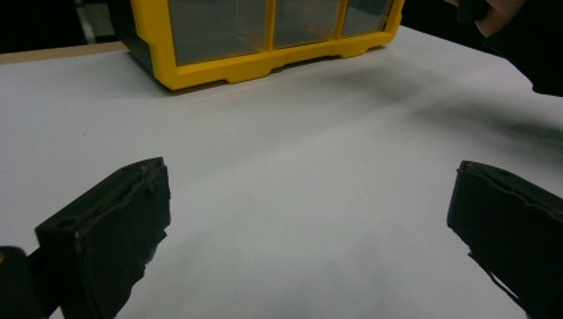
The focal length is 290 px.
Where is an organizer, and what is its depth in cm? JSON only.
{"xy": [219, 65], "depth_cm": 30.3}
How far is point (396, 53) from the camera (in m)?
0.47
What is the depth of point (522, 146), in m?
0.29
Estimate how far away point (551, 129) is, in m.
0.32
